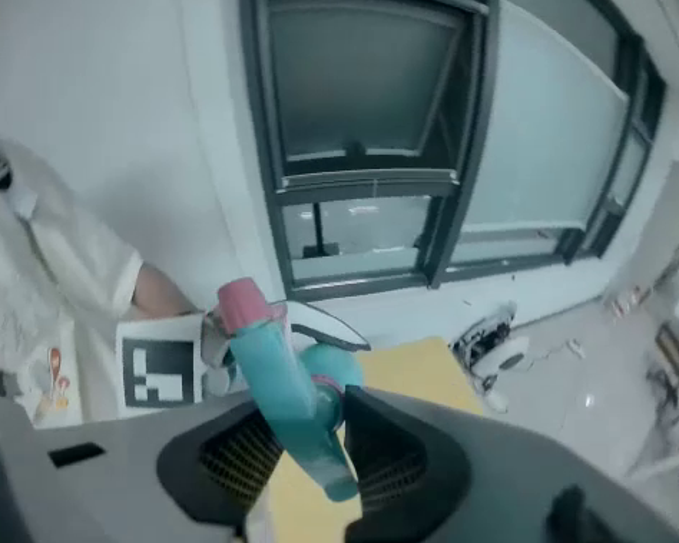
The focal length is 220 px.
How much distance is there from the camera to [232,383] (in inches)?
5.77

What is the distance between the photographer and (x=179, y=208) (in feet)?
1.85

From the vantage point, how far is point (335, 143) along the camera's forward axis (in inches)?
42.05

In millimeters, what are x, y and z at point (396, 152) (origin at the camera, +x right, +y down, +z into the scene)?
(328, -671, 1143)

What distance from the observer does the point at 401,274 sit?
1472 mm

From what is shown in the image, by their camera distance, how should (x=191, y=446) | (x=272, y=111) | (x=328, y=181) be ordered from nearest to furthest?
(x=191, y=446) < (x=272, y=111) < (x=328, y=181)

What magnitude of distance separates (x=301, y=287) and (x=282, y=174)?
74.3cm

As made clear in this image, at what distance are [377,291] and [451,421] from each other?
4.500 feet

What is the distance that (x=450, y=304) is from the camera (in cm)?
133.6

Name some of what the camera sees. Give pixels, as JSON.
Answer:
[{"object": "bottle", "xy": [333, 367]}]

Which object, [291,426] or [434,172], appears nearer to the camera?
[291,426]

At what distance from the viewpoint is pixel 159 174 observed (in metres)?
0.49

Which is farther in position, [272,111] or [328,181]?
[328,181]

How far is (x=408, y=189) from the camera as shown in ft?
3.19

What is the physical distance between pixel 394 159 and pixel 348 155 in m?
0.26

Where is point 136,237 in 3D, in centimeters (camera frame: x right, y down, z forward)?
(-70.7, -13.2, 57.2)

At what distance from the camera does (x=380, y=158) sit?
3.777 ft

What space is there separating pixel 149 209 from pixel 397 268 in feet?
4.66
